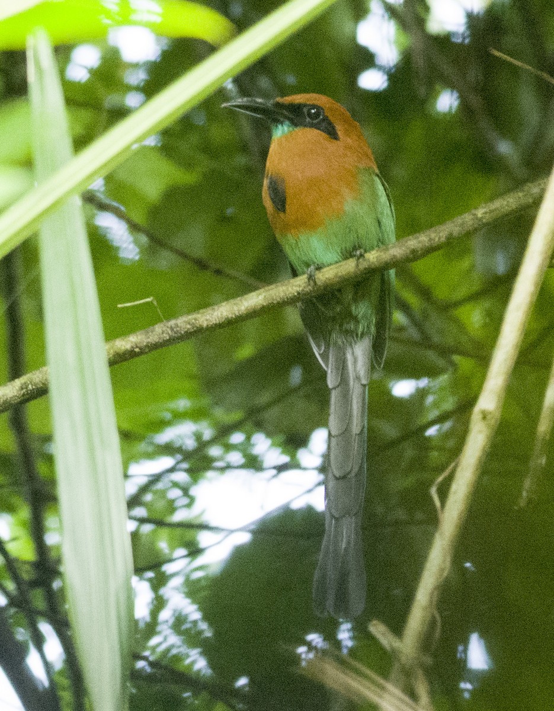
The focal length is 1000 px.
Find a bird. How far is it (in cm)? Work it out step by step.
Location: (340, 320)
Endpoints: (311, 93), (358, 615)
Apparent span = sqrt((358 - 311)^2 + (615 - 93)^2) = 524 px
True span ≈ 31.0 cm
Depth = focal length * true span / apparent span = 1000 * 31.0 / 524 = 59.2 cm
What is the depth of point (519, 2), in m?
0.607
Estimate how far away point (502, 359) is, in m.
0.354
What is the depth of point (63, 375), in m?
0.340
